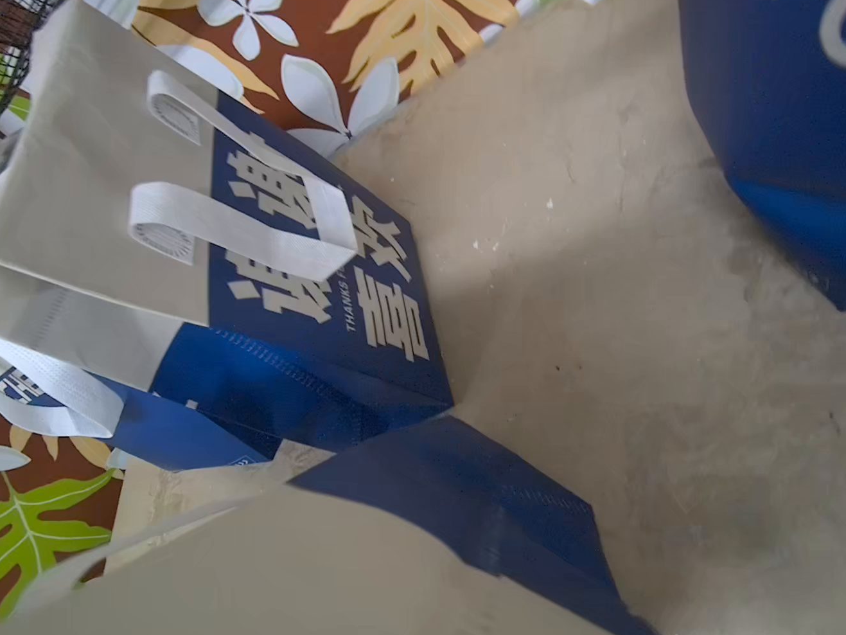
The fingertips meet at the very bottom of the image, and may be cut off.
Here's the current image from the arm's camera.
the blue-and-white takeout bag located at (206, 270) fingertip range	20.5 cm
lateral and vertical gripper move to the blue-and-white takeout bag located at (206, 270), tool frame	12.3 cm to the left, then 3.3 cm up
